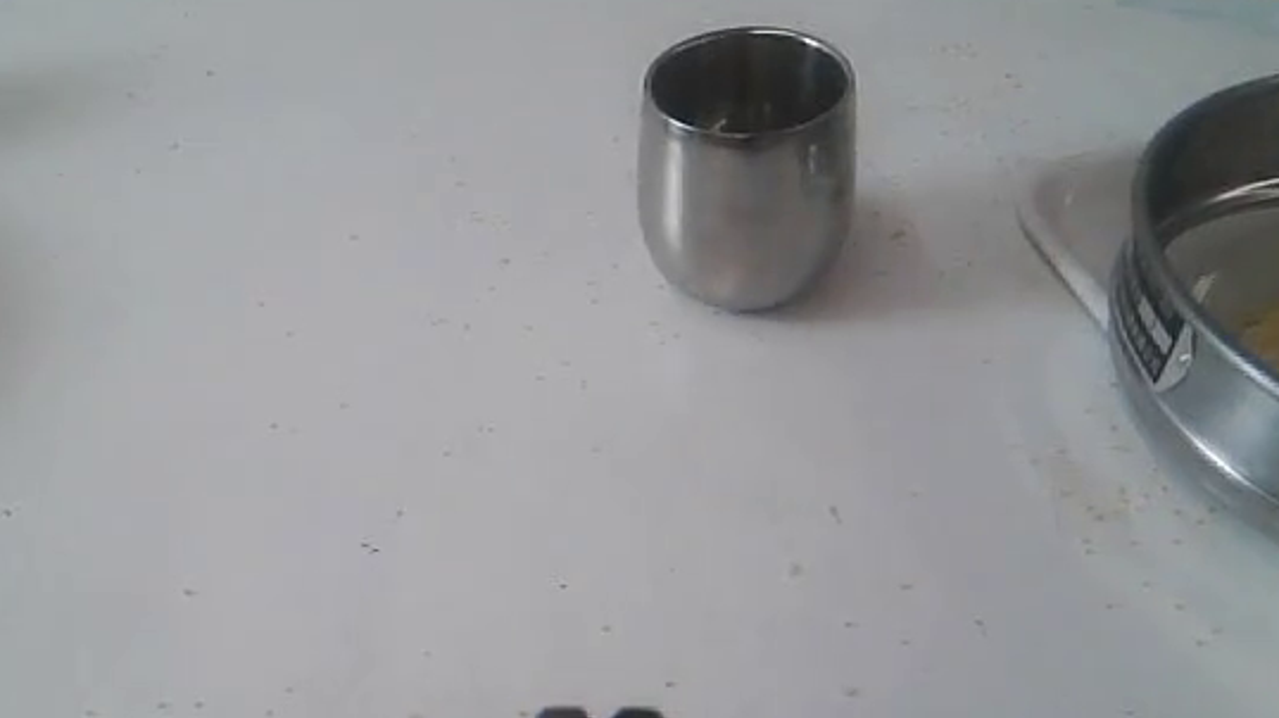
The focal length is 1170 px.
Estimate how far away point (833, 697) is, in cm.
31.9
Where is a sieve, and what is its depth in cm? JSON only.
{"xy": [1230, 357], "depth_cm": 30.6}
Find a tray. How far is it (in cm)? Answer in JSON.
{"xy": [1066, 212], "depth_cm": 43.4}
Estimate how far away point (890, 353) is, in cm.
40.8
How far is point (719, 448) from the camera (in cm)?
38.4
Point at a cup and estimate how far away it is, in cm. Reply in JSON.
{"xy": [747, 165], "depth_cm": 38.2}
